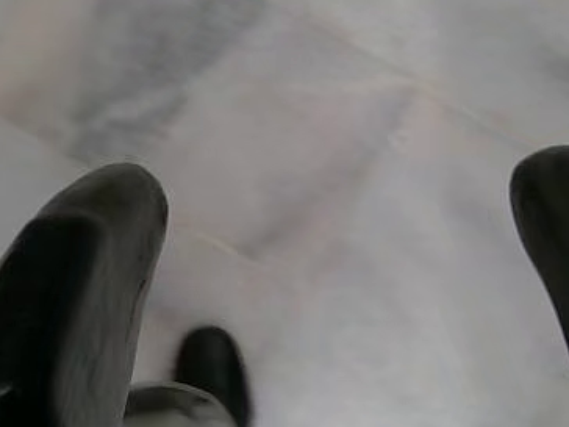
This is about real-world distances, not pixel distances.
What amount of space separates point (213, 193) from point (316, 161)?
11.0 cm

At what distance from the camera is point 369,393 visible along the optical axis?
635 mm

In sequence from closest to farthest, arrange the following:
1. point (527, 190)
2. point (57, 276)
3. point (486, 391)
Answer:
1. point (57, 276)
2. point (527, 190)
3. point (486, 391)

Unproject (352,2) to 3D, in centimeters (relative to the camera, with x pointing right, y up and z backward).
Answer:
(7.1, 22.2, -66.1)

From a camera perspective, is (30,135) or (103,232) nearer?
(103,232)

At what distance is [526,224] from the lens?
102mm

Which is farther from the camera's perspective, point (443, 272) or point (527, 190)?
point (443, 272)

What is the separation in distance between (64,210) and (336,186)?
579mm

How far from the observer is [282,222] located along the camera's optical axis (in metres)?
0.643

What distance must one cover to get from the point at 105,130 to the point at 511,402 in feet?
1.592

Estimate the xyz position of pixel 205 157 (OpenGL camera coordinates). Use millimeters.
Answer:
(-82, 57, -646)

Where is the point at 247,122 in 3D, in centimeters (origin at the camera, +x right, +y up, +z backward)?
(-3.8, 9.3, -64.9)

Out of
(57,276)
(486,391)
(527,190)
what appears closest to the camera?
(57,276)

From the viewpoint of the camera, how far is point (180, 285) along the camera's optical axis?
2.087 ft

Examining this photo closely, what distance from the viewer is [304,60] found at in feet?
2.148

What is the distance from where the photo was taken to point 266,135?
2.129 feet

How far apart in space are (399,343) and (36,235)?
0.599 metres

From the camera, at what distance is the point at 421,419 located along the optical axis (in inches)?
25.01

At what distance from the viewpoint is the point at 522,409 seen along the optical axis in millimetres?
638

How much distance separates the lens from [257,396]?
2.071ft

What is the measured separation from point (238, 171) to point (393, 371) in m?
0.249

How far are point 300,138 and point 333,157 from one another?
1.51 inches
